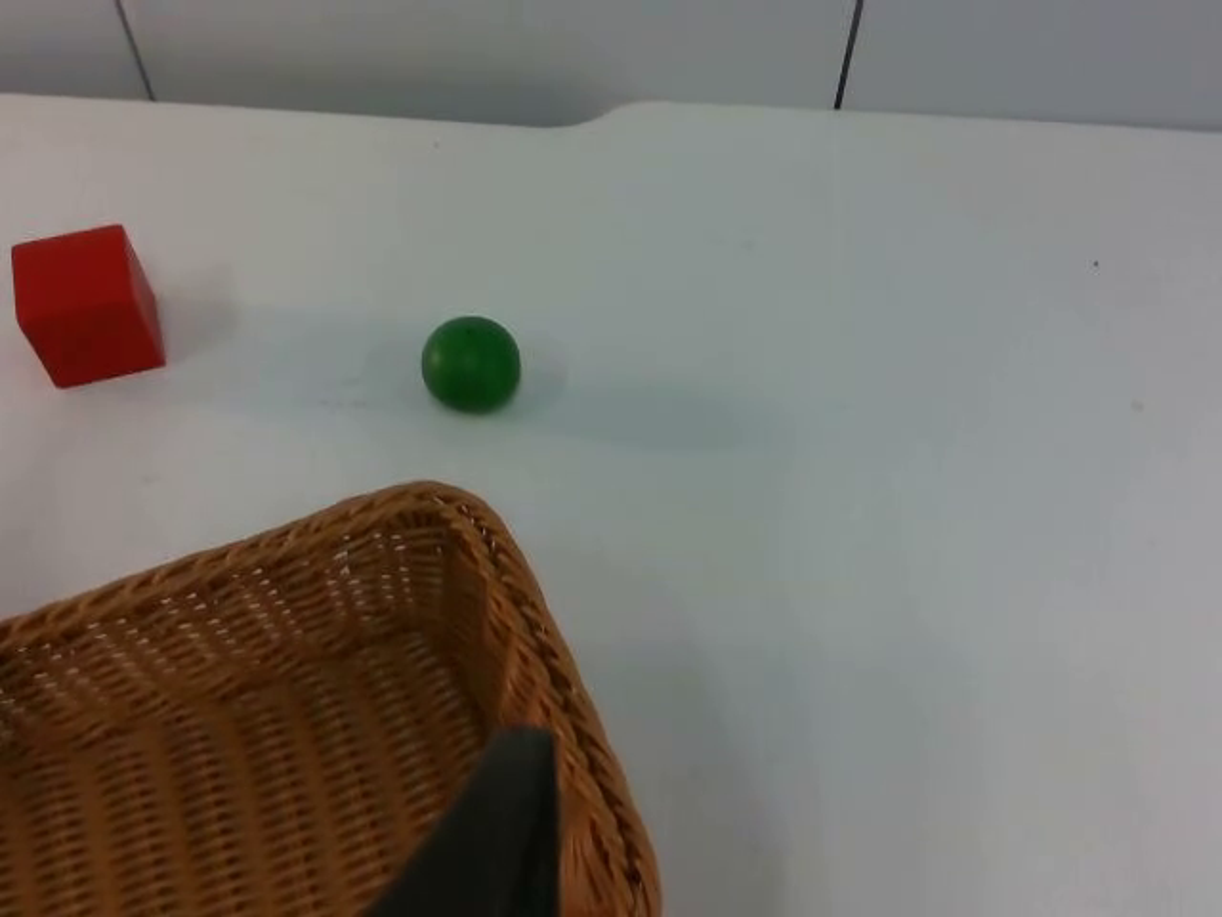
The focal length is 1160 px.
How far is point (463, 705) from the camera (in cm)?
44.4
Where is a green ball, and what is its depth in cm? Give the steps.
Location: (468, 362)
Opposite edges: (422, 364), (520, 364)
Size in pixels = 520 - 422 = 98 px
True size ~ 4.3 cm
Depth = focal length * true size / size in pixels = 1160 * 4.3 / 98 = 50.9 cm
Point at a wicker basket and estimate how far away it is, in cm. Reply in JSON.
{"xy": [239, 726], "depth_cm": 43.8}
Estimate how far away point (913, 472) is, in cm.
52.6
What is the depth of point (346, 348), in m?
0.562
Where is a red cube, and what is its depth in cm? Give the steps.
Location: (86, 306)
Opposite edges: (71, 233), (100, 379)
Size in pixels = sqrt((100 - 71)**2 + (379 - 233)**2) = 149 px
True size ~ 6.6 cm
Depth = focal length * true size / size in pixels = 1160 * 6.6 / 149 = 51.4 cm
